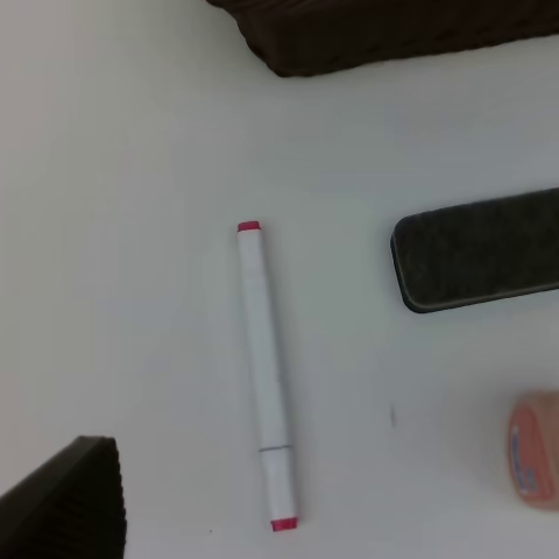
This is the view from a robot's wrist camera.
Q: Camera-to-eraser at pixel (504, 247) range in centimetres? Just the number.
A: 35.8
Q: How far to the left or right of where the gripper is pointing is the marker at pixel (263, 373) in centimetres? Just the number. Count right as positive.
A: -3.2
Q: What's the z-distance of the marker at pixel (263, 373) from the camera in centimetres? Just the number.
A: 34.2
